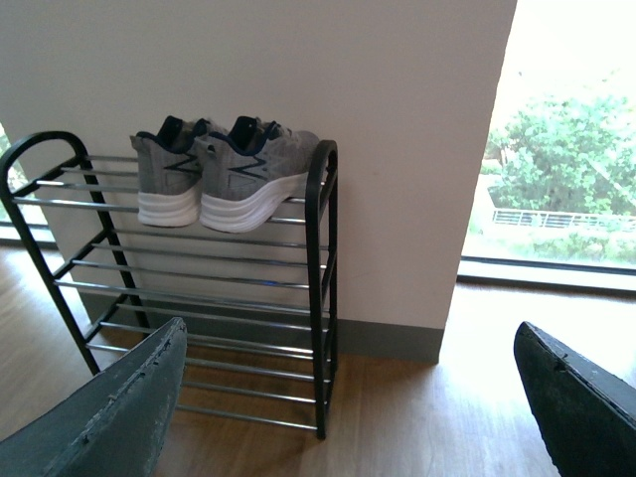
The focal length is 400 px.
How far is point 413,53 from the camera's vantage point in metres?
0.539

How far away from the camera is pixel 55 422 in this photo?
0.212ft

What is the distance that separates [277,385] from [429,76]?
2.313 feet

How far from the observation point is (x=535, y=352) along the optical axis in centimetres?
9.0

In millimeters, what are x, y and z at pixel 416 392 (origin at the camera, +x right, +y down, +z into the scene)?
(220, 332, 879)

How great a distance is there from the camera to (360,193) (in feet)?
2.156

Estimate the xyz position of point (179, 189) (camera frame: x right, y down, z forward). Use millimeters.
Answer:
(-171, -66, 487)

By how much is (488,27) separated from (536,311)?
2.820ft

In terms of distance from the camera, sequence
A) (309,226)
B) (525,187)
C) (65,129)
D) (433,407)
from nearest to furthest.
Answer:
(309,226) < (65,129) < (433,407) < (525,187)

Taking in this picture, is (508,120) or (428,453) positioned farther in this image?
(508,120)

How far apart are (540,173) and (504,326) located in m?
0.428

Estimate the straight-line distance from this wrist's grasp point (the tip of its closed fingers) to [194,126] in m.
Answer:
0.452

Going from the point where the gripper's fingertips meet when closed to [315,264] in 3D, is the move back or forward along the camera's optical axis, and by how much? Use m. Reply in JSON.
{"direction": "forward", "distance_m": 0.405}

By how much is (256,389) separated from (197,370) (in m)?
0.156

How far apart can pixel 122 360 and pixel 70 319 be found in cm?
79.3

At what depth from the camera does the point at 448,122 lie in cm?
58.4

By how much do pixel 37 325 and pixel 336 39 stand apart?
44.35 inches

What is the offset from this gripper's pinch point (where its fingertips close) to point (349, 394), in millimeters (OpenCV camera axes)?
(61, 313, 776)

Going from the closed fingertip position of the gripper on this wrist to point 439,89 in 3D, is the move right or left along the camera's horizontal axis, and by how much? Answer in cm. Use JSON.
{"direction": "right", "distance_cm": 16.5}

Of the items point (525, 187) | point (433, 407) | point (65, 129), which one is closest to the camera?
point (65, 129)

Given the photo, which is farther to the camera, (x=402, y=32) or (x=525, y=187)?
(x=525, y=187)

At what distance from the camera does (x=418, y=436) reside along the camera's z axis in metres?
0.790

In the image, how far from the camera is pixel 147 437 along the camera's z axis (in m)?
0.081

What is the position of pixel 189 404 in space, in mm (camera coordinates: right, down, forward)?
(-282, 355, 862)

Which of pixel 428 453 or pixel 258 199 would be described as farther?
pixel 428 453

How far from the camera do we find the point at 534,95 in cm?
95.1

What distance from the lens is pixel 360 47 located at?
54.2 cm
